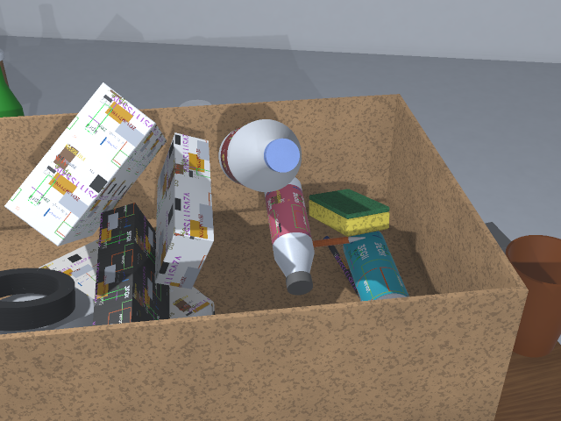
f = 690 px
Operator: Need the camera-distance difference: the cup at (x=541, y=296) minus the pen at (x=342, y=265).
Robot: -177 millimetres
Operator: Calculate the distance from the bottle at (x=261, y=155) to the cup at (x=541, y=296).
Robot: 318 millimetres
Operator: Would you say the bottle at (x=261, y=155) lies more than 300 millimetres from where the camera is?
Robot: yes
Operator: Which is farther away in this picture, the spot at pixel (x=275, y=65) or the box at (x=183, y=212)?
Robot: the spot at pixel (x=275, y=65)
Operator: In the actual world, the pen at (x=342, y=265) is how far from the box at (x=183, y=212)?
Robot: 243 millimetres
